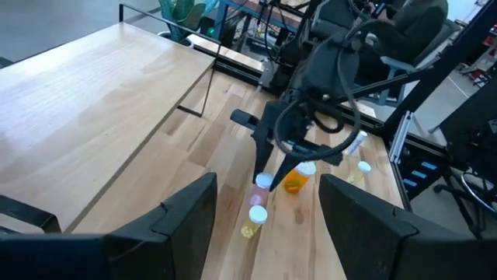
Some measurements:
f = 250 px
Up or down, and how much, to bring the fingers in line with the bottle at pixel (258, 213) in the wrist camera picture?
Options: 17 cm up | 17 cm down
17 cm down
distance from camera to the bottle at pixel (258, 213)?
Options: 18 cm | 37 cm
37 cm
